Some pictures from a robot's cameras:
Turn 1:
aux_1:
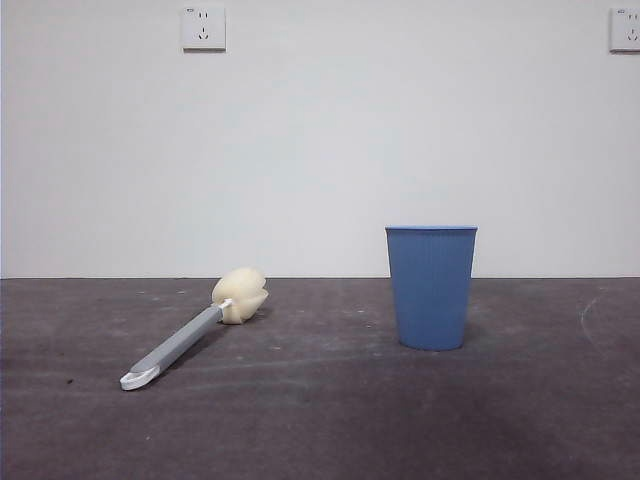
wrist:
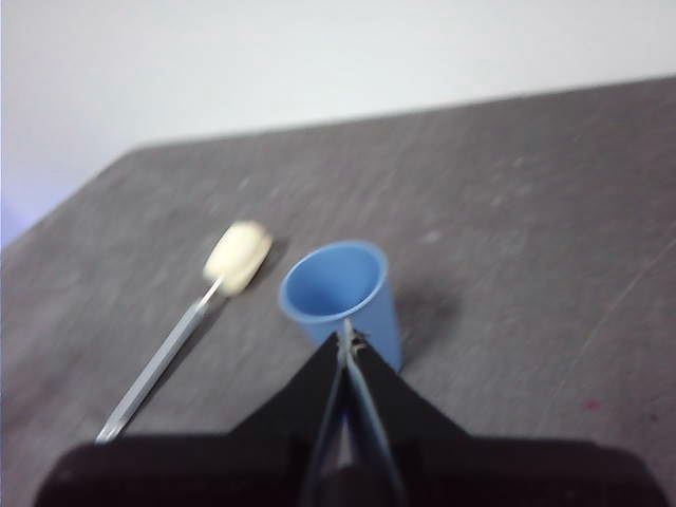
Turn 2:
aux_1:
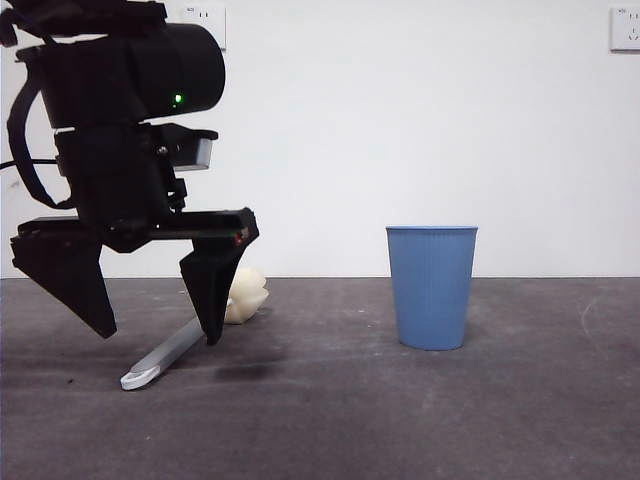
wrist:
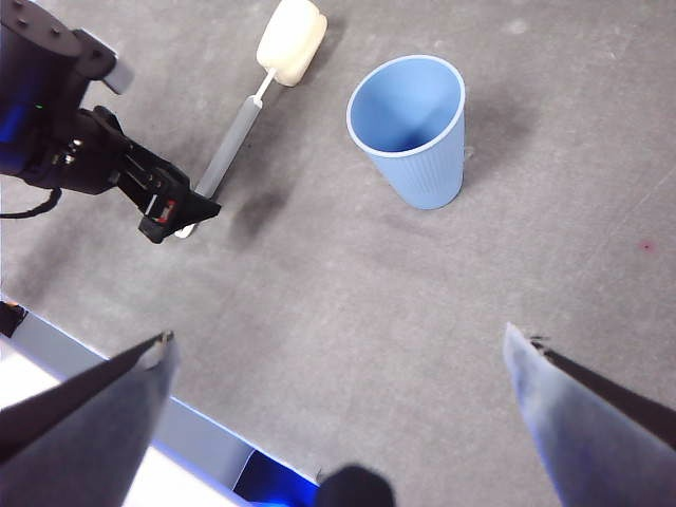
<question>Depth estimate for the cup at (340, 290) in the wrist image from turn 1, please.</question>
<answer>40.3 cm</answer>
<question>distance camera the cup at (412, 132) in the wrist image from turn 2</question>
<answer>40.1 cm</answer>
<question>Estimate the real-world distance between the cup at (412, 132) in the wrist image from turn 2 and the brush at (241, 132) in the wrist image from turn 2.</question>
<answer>19.9 cm</answer>
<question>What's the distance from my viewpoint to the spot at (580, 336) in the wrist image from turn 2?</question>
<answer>33.8 cm</answer>
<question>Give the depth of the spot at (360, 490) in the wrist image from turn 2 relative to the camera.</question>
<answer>10.3 cm</answer>
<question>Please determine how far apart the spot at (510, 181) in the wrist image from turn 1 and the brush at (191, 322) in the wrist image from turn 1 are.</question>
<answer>39.3 cm</answer>
